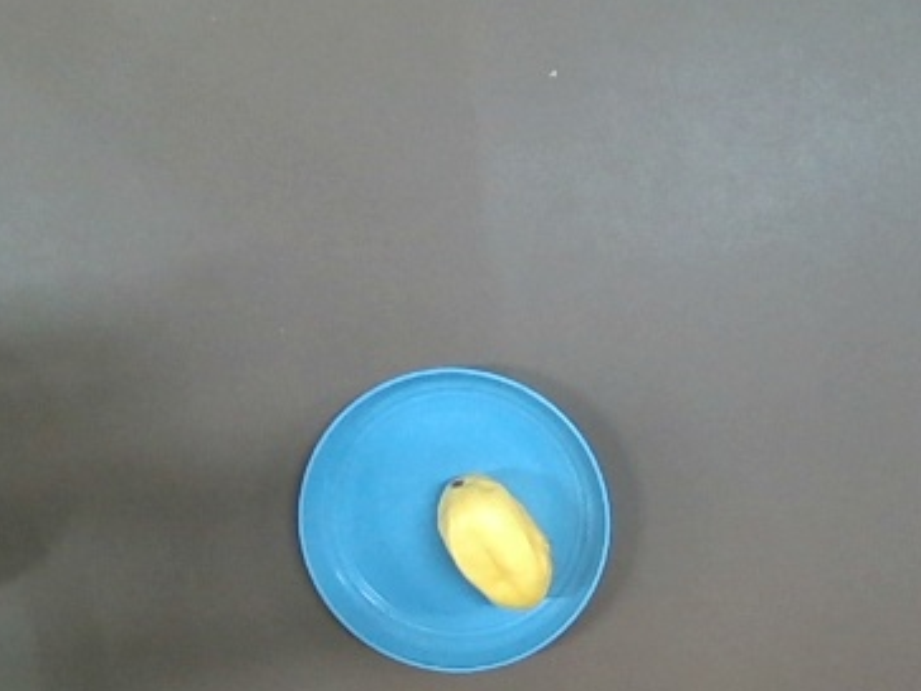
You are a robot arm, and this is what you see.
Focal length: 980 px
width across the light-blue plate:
20cm
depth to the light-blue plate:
63cm
